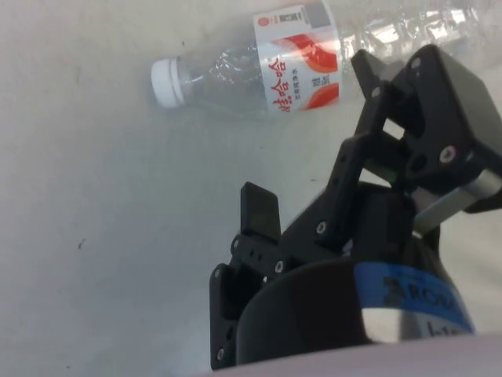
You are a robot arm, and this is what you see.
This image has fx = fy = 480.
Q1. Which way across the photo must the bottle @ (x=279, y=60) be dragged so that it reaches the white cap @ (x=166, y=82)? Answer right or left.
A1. Left.

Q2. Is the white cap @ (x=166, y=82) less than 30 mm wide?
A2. Yes.

